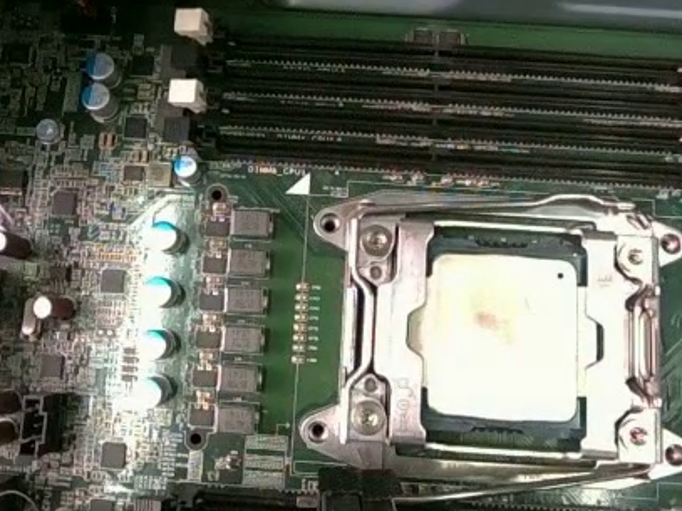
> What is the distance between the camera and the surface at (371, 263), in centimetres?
17.9cm
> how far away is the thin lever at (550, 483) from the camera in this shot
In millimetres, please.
178mm
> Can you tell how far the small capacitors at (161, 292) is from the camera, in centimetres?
17.2cm
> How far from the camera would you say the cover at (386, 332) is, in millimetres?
176mm
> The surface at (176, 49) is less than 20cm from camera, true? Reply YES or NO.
YES
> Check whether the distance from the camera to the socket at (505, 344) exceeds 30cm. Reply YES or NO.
NO
